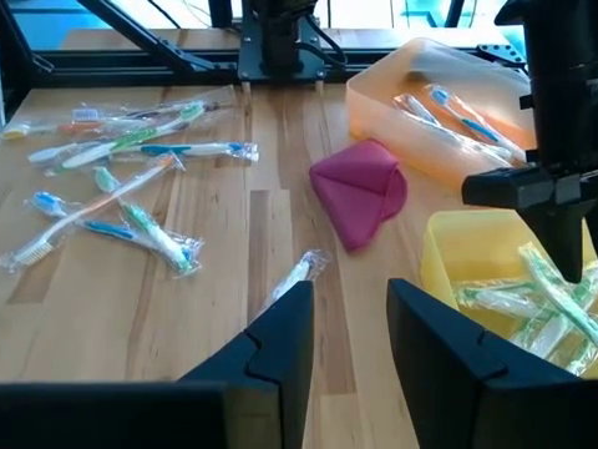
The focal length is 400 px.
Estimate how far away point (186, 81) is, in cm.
58.3
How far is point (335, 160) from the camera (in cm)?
46.1
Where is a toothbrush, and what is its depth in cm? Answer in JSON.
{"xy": [37, 248], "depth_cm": 38.3}
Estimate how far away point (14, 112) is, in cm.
53.1
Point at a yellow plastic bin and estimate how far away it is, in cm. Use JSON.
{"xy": [475, 238], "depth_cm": 37.6}
